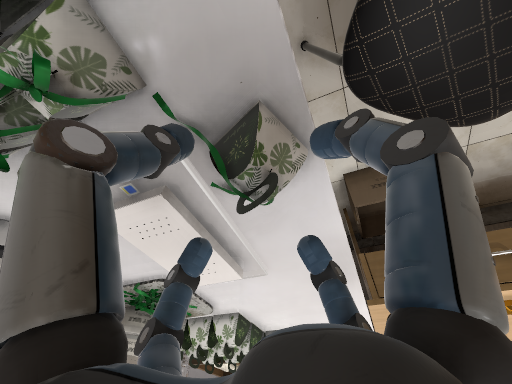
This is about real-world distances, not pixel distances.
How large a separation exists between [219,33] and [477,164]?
1.388 metres

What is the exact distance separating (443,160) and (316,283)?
13.4 cm

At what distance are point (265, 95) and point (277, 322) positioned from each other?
539mm

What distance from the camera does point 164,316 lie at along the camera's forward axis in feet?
0.491

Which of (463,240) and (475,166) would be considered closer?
(463,240)

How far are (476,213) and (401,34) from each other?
17.86 inches

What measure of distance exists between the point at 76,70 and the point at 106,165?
0.385ft

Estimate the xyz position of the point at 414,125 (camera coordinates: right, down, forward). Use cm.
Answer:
(5.6, -2.4, 8.3)

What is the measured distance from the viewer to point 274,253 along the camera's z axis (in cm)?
35.5

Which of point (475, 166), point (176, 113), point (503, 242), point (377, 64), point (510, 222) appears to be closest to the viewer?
point (176, 113)

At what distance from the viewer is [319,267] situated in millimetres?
177

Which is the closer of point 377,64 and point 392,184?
point 392,184

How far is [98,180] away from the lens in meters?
0.071

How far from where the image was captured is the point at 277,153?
19.0 cm

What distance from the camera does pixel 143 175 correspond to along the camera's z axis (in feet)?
0.346

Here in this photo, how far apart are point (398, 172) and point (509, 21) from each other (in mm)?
521

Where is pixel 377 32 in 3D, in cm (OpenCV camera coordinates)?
(20.0, -26.2, 38.3)

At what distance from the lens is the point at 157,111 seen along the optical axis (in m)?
0.207

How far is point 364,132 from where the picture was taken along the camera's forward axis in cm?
10.3

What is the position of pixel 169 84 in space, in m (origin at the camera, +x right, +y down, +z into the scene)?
(-0.071, -0.088, 0.191)

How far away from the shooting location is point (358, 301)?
45.9cm

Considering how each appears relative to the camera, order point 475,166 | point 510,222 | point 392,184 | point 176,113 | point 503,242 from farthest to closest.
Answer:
point 510,222, point 475,166, point 503,242, point 176,113, point 392,184

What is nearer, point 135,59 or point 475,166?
point 135,59
